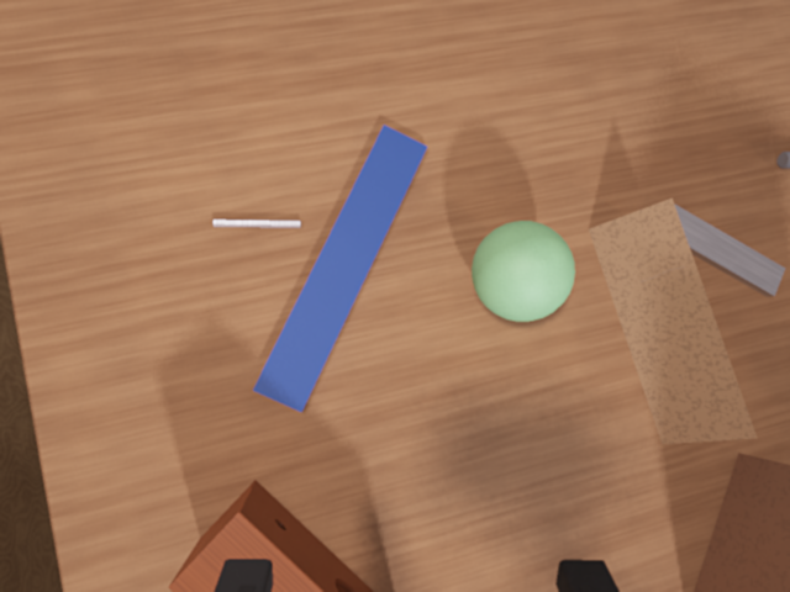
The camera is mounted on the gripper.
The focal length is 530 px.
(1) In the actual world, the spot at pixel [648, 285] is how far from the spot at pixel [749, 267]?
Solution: 3.3 in
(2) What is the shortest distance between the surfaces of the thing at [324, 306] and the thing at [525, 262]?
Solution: 2.1 in
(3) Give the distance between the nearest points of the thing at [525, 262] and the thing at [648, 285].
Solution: 1.6 in
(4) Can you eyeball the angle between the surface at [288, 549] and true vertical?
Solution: 1 deg
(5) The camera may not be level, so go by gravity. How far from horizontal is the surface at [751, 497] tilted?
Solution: 90 deg
